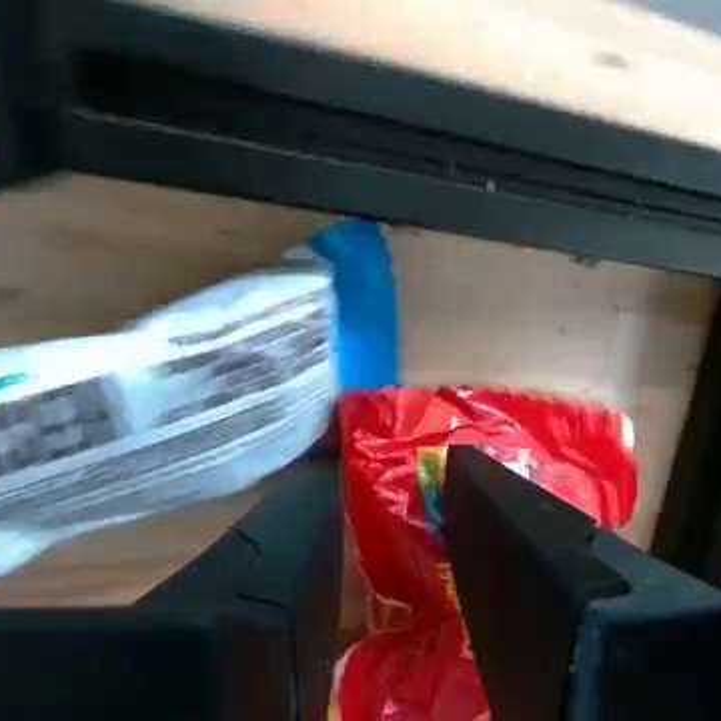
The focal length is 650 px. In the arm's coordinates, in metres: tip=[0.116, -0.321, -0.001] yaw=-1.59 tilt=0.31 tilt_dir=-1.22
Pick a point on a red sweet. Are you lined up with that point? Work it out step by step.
Red sweet: pixel (563, 441)
Spot straight below the gripper: (403, 470)
Offset right in the picture ≈ 0.028 m
Offset up in the picture ≈ 0.004 m
Picture right, in the arm's axes = (cos(yaw), sin(yaw)) = (cos(-1.59), sin(-1.59)) = (-0.019, -1.000)
Picture up, in the arm's axes = (-sin(yaw), cos(yaw)) = (1.000, -0.019)
Move = offset right × picture right + offset up × picture up = 0.028 × (-0.019, -1.000) + 0.004 × (1.000, -0.019) = (0.003, -0.028) m
Target = tip + move = (0.116, -0.321) + (0.003, -0.028) = (0.119, -0.349) m
Distance to move = √(0.003² + (-0.028)²) = 0.028 m
Lined up (within 0.02 m)? 0.028 ≥ 0.02, so no
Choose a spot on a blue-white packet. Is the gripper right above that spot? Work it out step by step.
Blue-white packet: pixel (49, 433)
Spot straight below the gripper: (403, 470)
Offset right in the picture ≈ -0.051 m
Offset up in the picture ≈ 0.016 m
Picture right, in the arm's axes = (cos(yaw), sin(yaw)) = (cos(-1.59), sin(-1.59)) = (-0.019, -1.000)
Picture up, in the arm's axes = (-sin(yaw), cos(yaw)) = (1.000, -0.019)
Move = offset right × picture right + offset up × picture up = -0.051 × (-0.019, -1.000) + 0.016 × (1.000, -0.019) = (0.017, 0.051) m
Target = tip + move = (0.116, -0.321) + (0.017, 0.051) = (0.133, -0.270) m
Distance to move = √(0.017² + 0.051²) = 0.054 m
Lined up (within 0.02 m)? 0.054 ≥ 0.02, so no
